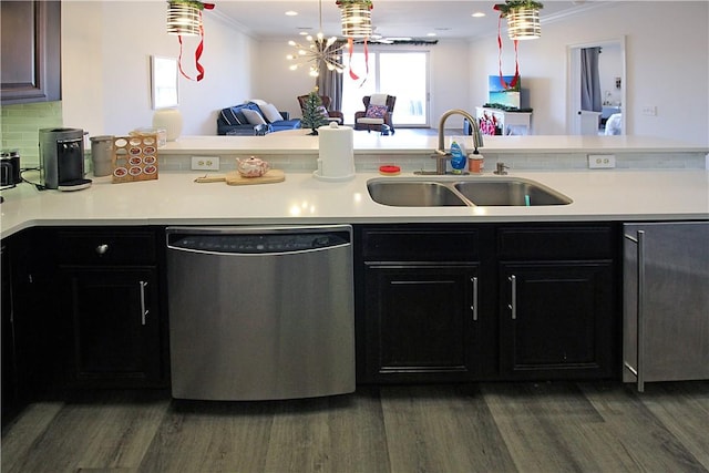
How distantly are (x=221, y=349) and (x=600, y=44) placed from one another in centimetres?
809

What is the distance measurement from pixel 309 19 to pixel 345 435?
994 cm

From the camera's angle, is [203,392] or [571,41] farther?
[571,41]

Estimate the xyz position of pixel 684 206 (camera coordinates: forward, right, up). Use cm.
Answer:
(240, 127, 12)

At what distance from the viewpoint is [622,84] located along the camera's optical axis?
7.89 metres

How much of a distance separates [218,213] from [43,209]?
69 cm

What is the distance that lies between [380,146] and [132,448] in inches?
74.9

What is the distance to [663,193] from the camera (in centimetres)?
266

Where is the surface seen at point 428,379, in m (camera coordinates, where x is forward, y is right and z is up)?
(2.44, 0.29, -0.56)

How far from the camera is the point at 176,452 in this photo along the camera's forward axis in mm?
2100

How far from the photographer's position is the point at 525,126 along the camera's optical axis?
11.5 metres

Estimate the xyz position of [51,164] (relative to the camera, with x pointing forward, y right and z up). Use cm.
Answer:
(274, -134, 32)

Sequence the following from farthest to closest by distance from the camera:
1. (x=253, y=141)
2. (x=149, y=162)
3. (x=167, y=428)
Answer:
(x=253, y=141)
(x=149, y=162)
(x=167, y=428)

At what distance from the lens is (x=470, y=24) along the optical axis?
1190 centimetres

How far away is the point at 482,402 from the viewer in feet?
7.98

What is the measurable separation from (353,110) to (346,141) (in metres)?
13.0

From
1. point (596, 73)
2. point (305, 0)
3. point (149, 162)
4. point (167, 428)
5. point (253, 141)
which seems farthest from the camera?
point (596, 73)

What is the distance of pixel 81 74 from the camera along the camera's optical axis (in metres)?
3.23

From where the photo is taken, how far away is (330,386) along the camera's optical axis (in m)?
2.35

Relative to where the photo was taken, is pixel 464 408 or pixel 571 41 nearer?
pixel 464 408

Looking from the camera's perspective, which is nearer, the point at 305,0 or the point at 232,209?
the point at 232,209

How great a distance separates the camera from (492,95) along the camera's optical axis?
42.2 feet

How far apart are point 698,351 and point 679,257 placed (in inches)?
15.1
